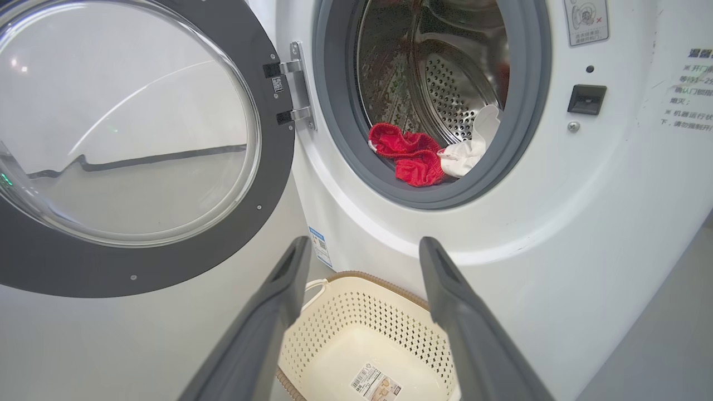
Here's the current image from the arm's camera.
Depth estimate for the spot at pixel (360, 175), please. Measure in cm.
About 43.7 cm.
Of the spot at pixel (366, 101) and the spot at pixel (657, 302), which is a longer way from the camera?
The spot at pixel (366, 101).
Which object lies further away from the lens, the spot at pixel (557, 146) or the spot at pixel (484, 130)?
The spot at pixel (484, 130).
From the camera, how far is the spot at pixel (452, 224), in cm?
About 34.5 cm.
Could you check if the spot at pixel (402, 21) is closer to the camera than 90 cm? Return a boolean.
True
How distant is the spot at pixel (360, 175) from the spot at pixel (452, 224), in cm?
About 16.5 cm.
